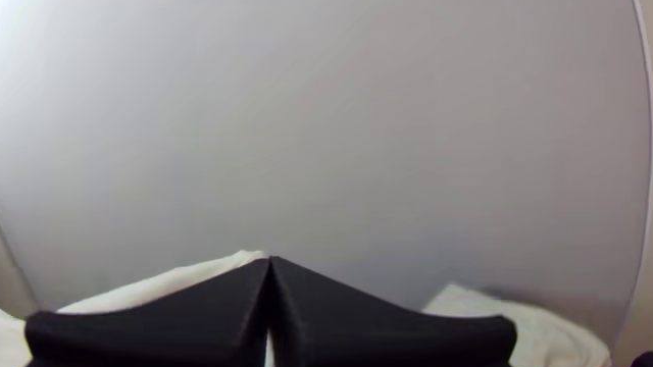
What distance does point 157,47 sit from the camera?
566 mm

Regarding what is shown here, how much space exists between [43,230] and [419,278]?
101.9 cm

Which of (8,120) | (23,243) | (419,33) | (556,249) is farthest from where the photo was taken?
(23,243)

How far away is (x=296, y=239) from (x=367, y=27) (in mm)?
397

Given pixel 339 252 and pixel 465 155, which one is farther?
pixel 339 252

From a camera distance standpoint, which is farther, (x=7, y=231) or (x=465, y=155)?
(x=7, y=231)

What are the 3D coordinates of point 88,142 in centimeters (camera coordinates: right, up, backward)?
(-53.2, 9.2, -65.4)

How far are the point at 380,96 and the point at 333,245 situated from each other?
11.04 inches

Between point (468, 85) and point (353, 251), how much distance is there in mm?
355

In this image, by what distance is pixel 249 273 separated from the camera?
0.080m

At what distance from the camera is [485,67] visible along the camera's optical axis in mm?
506

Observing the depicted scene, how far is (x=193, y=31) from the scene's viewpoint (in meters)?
0.549

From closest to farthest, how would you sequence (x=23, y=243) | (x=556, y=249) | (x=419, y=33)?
(x=419, y=33)
(x=556, y=249)
(x=23, y=243)

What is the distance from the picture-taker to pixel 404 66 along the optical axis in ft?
1.727

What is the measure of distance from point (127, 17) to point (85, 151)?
1.072ft

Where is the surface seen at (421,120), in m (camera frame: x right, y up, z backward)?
(0.157, 0.100, -0.550)

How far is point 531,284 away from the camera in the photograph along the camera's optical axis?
0.606 m

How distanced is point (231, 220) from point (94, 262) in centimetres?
47.1

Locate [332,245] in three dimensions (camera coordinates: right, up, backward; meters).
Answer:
(0.012, -0.114, -0.644)

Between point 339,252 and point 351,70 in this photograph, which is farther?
point 339,252

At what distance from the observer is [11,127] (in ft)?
2.234

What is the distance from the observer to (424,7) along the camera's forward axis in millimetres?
489

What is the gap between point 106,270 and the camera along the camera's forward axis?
77.8 centimetres
